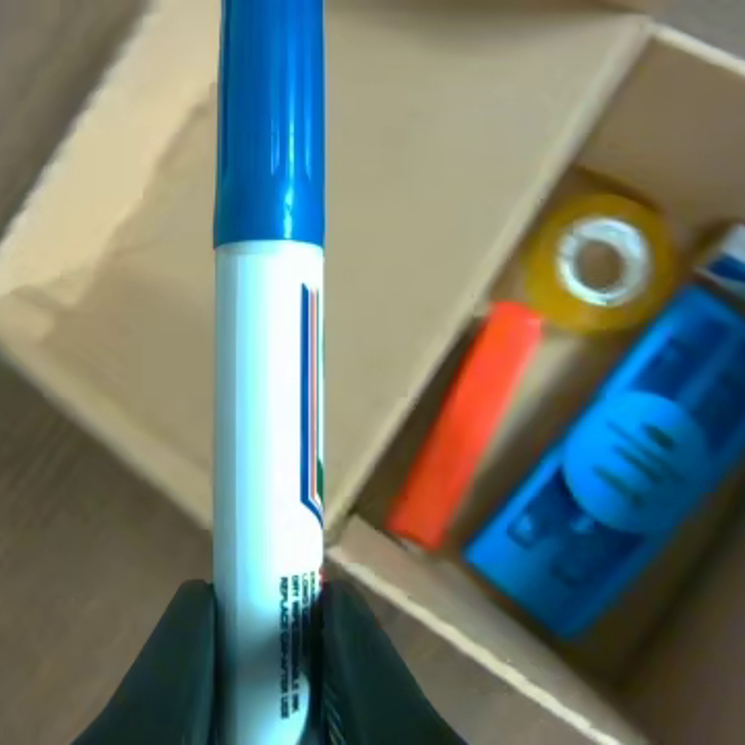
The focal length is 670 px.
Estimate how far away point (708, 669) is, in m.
0.227
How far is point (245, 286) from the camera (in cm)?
8.3
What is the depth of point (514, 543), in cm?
27.9
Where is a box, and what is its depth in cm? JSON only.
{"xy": [503, 94], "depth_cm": 21.3}
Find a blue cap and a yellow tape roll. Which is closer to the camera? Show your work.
Blue cap: pixel (272, 30), depth ≈ 8.2 cm
Yellow tape roll: pixel (603, 265), depth ≈ 28.2 cm
Compare the depths: 8.2 < 28.2
Closer to the camera: blue cap
